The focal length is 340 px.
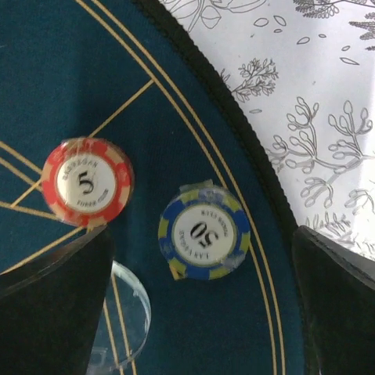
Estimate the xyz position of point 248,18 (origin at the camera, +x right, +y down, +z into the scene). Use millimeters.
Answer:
(28, -79, 156)

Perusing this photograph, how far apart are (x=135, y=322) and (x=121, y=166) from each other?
8.2 centimetres

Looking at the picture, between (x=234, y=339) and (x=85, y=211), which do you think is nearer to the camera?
(x=85, y=211)

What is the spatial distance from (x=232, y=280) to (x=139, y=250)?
5.0 cm

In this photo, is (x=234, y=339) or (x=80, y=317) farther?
(x=234, y=339)

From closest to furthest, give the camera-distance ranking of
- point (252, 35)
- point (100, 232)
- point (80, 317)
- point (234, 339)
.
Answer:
point (80, 317), point (100, 232), point (252, 35), point (234, 339)

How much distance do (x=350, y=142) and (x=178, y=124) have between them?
0.085m

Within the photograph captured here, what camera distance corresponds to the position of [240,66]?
15.9 centimetres

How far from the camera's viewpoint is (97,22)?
0.511 ft

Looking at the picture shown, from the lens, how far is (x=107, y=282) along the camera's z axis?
0.469 feet

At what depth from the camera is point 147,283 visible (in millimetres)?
175

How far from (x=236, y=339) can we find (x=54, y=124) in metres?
0.143

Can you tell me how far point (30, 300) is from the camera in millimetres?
83

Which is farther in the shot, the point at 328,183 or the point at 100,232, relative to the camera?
the point at 328,183

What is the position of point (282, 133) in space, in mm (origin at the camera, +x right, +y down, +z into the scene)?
(46, -26, 163)

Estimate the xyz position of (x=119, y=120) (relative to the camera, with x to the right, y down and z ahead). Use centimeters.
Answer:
(-3.2, -3.2, 16.2)

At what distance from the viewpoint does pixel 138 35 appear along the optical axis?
156 millimetres

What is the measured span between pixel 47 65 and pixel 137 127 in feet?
0.162

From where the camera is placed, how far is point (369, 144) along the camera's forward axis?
6.38 inches

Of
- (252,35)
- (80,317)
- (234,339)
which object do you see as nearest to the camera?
(80,317)

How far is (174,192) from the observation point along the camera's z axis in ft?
0.546

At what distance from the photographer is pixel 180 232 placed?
0.486 ft
